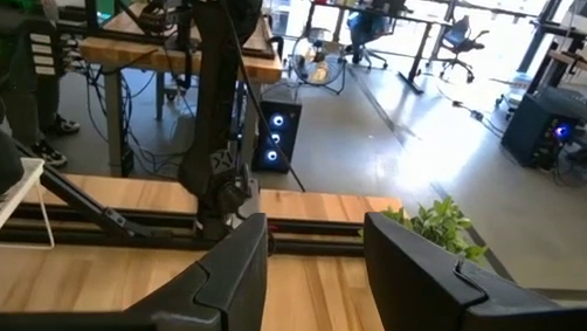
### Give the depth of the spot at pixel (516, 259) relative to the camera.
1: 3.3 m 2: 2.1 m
2: 2.1 m

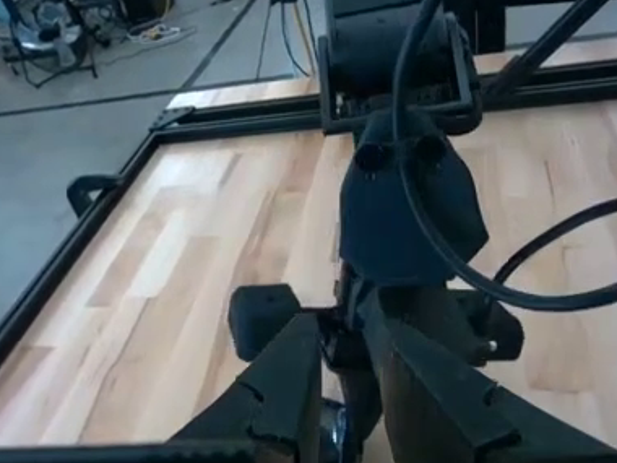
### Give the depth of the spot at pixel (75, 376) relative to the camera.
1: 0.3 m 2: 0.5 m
2: 0.5 m

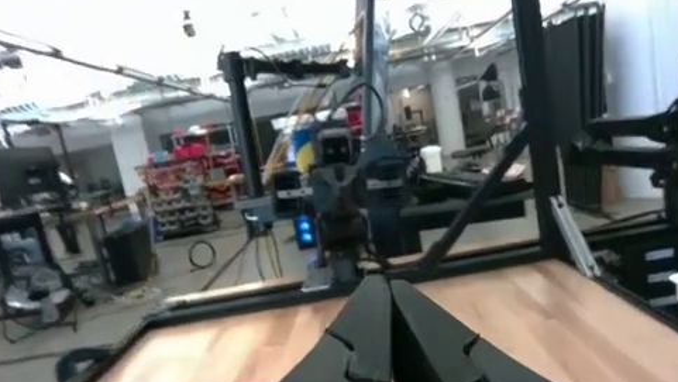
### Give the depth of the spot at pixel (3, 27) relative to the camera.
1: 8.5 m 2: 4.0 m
2: 4.0 m

